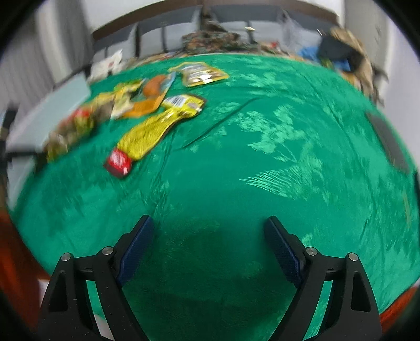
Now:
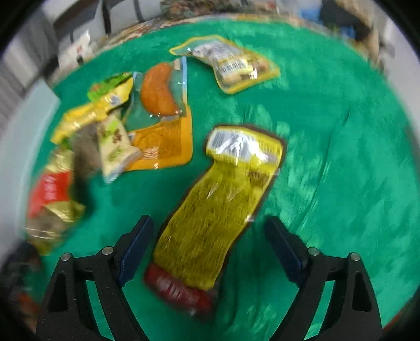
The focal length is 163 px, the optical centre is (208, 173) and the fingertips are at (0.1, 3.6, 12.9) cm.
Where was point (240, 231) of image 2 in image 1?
[164, 132]
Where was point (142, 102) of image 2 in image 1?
[143, 91]
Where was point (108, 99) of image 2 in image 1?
[125, 88]
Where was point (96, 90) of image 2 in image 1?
[120, 86]
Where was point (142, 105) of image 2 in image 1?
[142, 93]
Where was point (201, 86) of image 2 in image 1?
[178, 86]
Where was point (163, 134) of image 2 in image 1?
[147, 102]
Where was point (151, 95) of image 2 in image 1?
[148, 88]
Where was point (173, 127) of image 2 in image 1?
[153, 100]
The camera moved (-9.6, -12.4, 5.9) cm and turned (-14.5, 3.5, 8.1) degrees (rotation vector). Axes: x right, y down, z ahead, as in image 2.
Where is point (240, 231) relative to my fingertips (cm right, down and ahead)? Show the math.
Match in image 1: (164, 132)
Lens distortion: small
Corrected for the turn = (164, 132) rotated by (14.5, -3.5, -8.1) degrees = (139, 91)
Shift in y = 91 - 231 = -140 px
Pixels from centre = 91 - 173 = -82 px
Depth = (focal length × move down - pixels from centre × move ahead) / shift = (163 × (-12.4) - (-82) × 5.9) / (-140) = (-2021.2 - (-483.8)) / (-140) = -1537.4 / (-140) = 11.0 cm
Right of the camera ≈ 2.3 cm
Down from the camera ≈ 4.1 cm
From the fingertips = (right, down, depth) - fingertips = (2.3, 4.1, 11.0) - (0.1, 3.6, 12.9) = (2.2, 0.5, -1.9) cm
Would closing now pinch that exact spot? maybe
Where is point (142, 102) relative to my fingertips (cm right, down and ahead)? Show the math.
Match in image 1: (143, 91)
Lens distortion: too large to triangulate
Depth ≈ 15.4 cm
Right of the camera ≈ -7.1 cm
Down from the camera ≈ -7.7 cm
From the fingertips = (right, down, depth) - fingertips = (-7.1, -7.7, 15.4) - (0.1, 3.6, 12.9) = (-7.2, -11.3, 2.5) cm
Would closing now pinch that exact spot? no
